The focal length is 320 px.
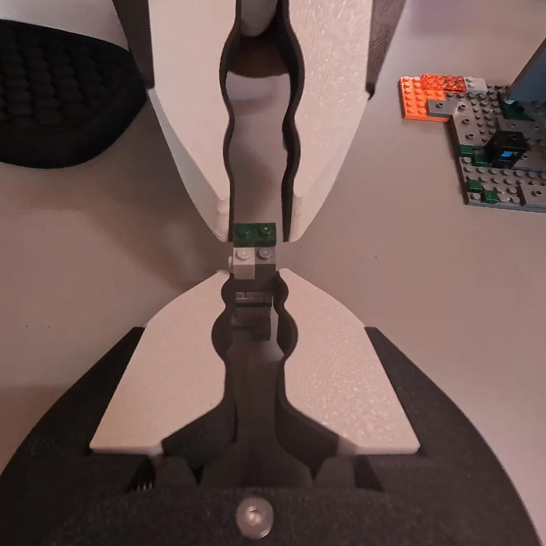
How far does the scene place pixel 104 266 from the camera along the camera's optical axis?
17.3 centimetres

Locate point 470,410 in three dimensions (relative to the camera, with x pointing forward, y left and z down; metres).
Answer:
(0.149, -0.091, 0.065)

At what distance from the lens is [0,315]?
0.154 meters

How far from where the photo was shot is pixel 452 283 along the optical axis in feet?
0.600

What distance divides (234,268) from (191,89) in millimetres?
59

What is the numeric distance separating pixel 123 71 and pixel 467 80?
0.263 metres

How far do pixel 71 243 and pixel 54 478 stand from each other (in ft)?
0.518

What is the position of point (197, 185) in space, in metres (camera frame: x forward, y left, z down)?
(0.113, 0.028, -0.031)

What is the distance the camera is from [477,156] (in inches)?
9.00

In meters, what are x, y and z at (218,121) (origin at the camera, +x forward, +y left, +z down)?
(0.106, 0.019, -0.049)

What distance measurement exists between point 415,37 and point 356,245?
0.808 feet

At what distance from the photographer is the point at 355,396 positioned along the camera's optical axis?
73 mm

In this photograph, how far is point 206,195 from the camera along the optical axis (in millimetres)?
114

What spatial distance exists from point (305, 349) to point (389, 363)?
22mm

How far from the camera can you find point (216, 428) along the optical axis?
2.66 inches

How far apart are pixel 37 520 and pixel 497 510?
0.077m

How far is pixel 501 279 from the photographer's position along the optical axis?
0.186m

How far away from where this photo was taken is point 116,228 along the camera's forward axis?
18.6 cm
